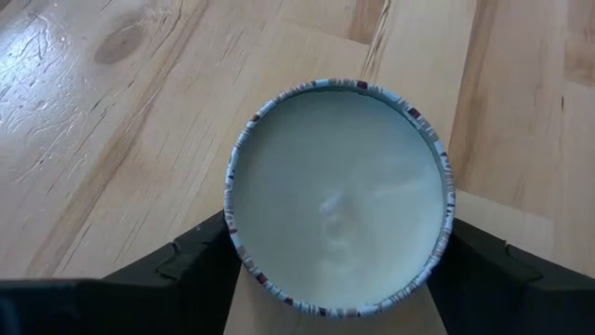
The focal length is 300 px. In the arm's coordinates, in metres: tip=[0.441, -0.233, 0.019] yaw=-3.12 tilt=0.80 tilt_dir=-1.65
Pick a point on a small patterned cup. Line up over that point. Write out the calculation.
Small patterned cup: at (339, 194)
Going straight down, the gripper lands at: (327, 222)
Error right in the image: about -0.001 m
Error up in the image: about 0.001 m
Image right, in the arm's axes = (cos(yaw), sin(yaw)) = (cos(-3.12), sin(-3.12)) = (-1.000, -0.022)
Image up, in the arm's axes = (-sin(yaw), cos(yaw)) = (0.022, -1.000)
Move = error right * image right + error up * image up = -0.001 * (-1.000, -0.022) + 0.001 * (0.022, -1.000) = (0.001, -0.001) m
Target = tip + move = (0.441, -0.233) + (0.001, -0.001) = (0.442, -0.234) m
Distance to move = sqrt(0.001^2 + (-0.001)^2) = 0.001 m
Lined up before the move (within 0.02 m)? 0.001 < 0.02, so yes
